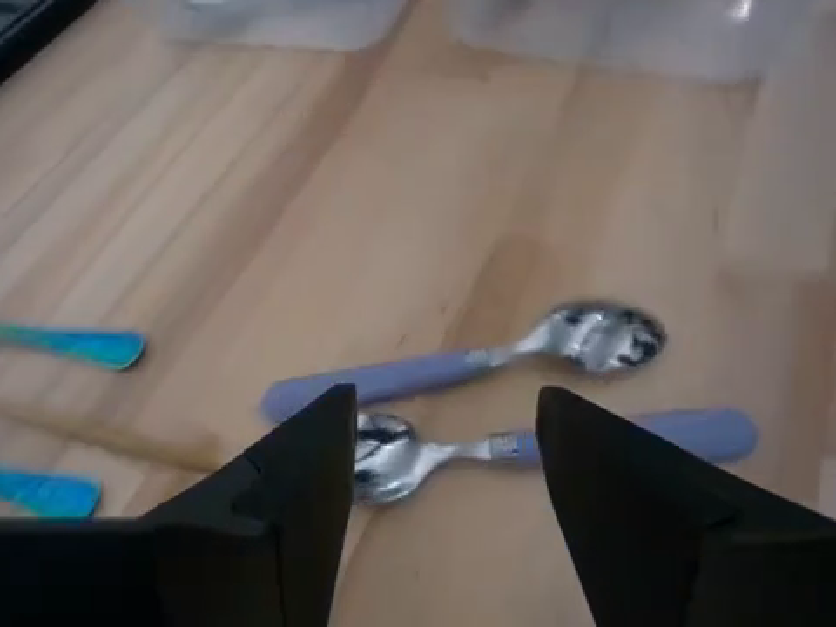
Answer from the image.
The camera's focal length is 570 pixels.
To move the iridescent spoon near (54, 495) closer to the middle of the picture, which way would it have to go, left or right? right
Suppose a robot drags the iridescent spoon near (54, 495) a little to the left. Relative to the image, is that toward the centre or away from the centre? away from the centre
